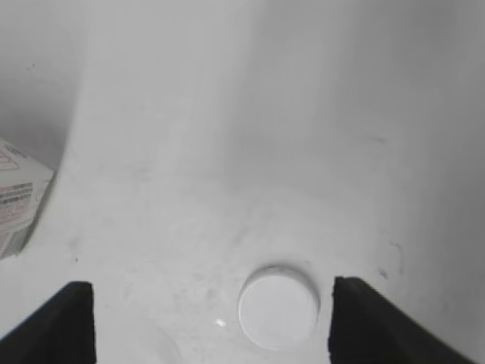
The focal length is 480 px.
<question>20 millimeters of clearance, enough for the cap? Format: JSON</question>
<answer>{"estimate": false}</answer>
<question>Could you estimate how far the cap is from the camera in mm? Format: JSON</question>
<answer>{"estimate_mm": 235}</answer>
